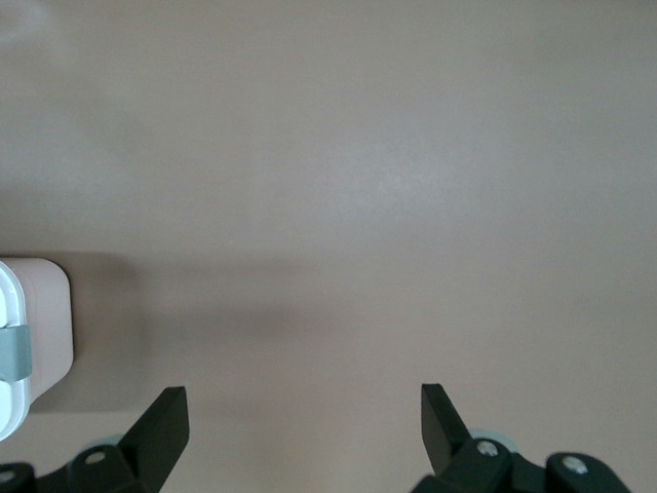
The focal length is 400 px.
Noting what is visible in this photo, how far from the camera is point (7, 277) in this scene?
46.7cm

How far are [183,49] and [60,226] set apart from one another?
0.33 meters

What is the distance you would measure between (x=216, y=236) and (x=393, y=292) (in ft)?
0.94

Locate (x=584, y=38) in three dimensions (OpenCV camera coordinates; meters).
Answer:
(0.376, -0.311, 0.584)

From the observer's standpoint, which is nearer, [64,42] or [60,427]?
[64,42]

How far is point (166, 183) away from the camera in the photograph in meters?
0.60

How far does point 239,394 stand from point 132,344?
18.7cm

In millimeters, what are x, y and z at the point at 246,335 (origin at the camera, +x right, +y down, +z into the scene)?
(-132, 137, 625)

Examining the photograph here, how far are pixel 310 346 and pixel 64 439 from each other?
42.9 cm

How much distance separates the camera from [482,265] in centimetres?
61.7

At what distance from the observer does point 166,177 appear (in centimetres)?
60.1

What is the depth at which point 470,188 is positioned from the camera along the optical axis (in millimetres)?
605

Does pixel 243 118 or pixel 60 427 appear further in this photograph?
pixel 60 427

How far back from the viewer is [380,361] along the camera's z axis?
630 mm

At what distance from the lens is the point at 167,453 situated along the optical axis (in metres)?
0.13

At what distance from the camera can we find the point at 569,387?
63.6 cm

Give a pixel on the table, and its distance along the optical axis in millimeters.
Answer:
(303,402), 636 millimeters
